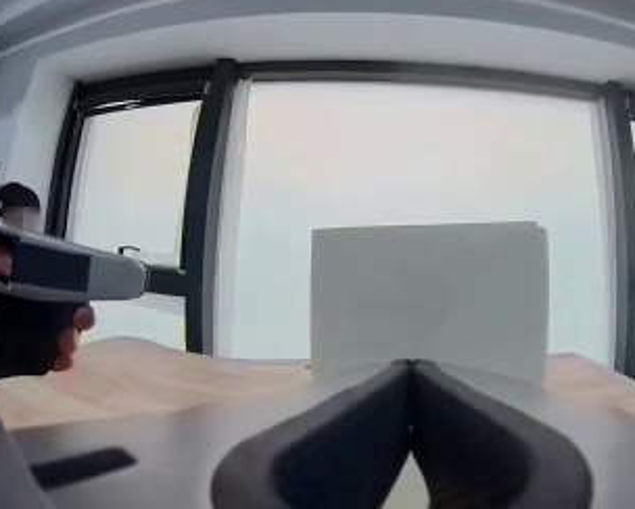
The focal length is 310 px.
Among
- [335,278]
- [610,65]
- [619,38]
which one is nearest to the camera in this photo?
[335,278]

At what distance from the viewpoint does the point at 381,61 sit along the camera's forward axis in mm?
1105

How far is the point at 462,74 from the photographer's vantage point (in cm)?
103.3

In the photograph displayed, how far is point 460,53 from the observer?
3.104ft

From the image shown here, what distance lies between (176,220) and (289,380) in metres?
0.894

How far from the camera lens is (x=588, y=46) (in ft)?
2.264

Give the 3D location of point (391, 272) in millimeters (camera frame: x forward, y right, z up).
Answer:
(279, 65, -17)

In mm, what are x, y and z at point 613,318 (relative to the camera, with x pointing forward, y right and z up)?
(936, 1182, -320)

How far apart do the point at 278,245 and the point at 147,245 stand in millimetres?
598

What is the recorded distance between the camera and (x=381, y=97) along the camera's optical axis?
116.7cm

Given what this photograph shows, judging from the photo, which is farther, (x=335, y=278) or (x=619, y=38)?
(x=619, y=38)

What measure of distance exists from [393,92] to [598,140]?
3.116 feet

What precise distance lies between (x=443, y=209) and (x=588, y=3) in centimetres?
101.7

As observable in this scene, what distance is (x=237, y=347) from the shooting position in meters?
1.298

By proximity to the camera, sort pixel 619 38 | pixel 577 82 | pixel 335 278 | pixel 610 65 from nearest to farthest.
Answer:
pixel 335 278 < pixel 619 38 < pixel 610 65 < pixel 577 82

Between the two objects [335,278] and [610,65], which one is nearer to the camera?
[335,278]

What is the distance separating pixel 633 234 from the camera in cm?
85.2

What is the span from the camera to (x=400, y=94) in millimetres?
1150

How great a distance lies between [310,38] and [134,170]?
0.966 meters

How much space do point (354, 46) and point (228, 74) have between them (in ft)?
1.777

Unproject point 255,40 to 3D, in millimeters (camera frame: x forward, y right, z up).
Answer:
(1067, -276, 789)

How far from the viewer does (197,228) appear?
1.231m

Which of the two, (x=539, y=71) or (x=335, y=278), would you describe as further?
(x=539, y=71)
